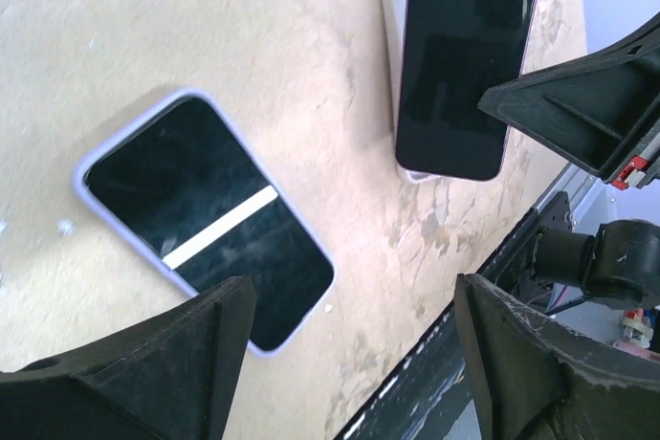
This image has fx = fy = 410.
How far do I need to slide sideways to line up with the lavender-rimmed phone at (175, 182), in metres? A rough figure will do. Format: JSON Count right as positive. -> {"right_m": -0.09}
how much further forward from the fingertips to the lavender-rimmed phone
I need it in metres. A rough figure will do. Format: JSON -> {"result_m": 0.06}
